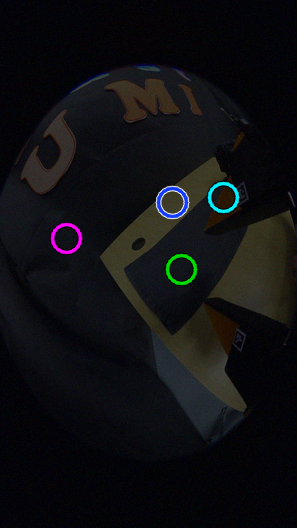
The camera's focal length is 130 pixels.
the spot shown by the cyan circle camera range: 0.090 m.
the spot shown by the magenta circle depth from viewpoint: 0.441 m.
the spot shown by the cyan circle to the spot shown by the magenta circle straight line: 0.595 m.
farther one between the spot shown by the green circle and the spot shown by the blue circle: The spot shown by the blue circle.
